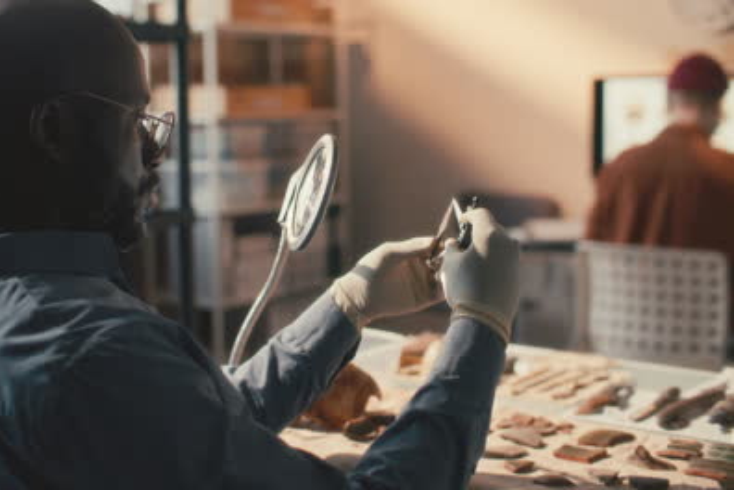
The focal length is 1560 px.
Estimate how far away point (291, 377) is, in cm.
179.5
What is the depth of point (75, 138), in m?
1.457
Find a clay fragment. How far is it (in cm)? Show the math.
Pixel: (343, 398)
Edges: (316, 422), (369, 375)
Span in pixels = √((369 − 316)² + (422 − 375)²) = 71 px
True span ≈ 8.8 cm
Distance = focal length × true span / span in pixels = 1560 × 8.8 / 71 = 193.4 cm
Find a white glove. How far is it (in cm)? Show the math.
Pixel: (482, 275)
Edges: (477, 210), (506, 342)
Span in pixels = √((506 − 477)² + (342 − 210)²) = 135 px
True span ≈ 13.5 cm
Distance = focal length × true span / span in pixels = 1560 × 13.5 / 135 = 156.0 cm
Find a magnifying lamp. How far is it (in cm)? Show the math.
Pixel: (295, 225)
Edges: (234, 364), (332, 136)
Span in pixels = √((332 − 234)² + (364 − 136)²) = 248 px
True span ≈ 28.3 cm
Distance = focal length × true span / span in pixels = 1560 × 28.3 / 248 = 178.0 cm
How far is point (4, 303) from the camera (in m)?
1.432
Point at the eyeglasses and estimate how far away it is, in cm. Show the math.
Pixel: (145, 127)
Edges: (65, 93), (167, 145)
Span in pixels = √((167 − 65)² + (145 − 93)²) = 114 px
True span ≈ 11.6 cm
Distance = focal length × true span / span in pixels = 1560 × 11.6 / 114 = 158.7 cm
